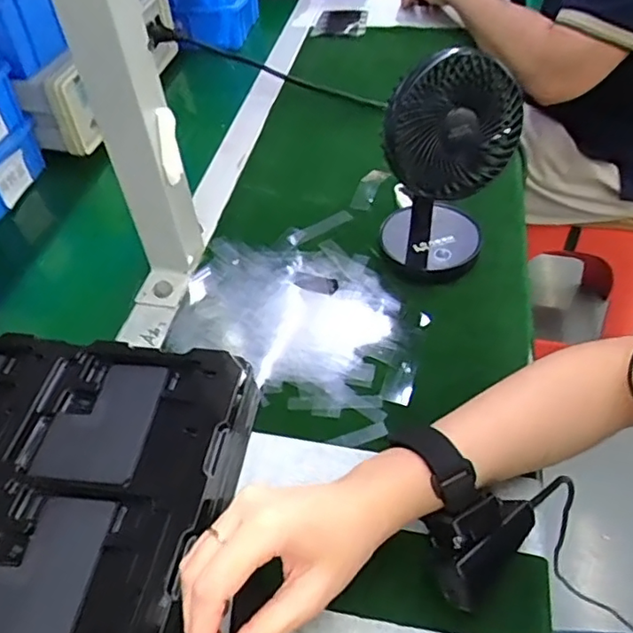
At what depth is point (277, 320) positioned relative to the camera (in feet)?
1.671

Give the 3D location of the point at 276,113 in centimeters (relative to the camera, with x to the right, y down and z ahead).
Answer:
(-5.3, -26.5, 76.4)

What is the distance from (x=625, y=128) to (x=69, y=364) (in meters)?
1.023

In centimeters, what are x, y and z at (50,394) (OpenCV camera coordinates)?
(-18.6, 5.5, 41.0)

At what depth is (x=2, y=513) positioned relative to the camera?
0.353 meters

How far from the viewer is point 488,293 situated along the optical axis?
0.533 metres

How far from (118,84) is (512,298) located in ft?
1.218

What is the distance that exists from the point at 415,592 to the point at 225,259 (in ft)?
1.125

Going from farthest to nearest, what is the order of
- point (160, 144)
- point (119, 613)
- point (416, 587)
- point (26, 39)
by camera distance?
point (26, 39) → point (160, 144) → point (416, 587) → point (119, 613)

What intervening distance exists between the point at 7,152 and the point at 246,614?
56.4cm

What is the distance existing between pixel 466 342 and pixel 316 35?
2.476 feet

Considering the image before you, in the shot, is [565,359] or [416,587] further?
[565,359]

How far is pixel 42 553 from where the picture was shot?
1.112 ft

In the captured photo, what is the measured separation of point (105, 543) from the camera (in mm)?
339

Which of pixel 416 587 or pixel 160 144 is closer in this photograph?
pixel 416 587

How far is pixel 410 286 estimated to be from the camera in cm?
52.7

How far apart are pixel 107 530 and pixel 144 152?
0.904 feet

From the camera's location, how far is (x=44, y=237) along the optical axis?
702 mm

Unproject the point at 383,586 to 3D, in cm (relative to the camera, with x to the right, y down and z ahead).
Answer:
(4.0, 16.3, 35.4)

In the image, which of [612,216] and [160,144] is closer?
[160,144]

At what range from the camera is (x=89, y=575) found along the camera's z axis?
32.8 centimetres

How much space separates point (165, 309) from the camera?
1.725 feet

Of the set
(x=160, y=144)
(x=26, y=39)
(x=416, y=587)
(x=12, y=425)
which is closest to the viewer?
(x=416, y=587)
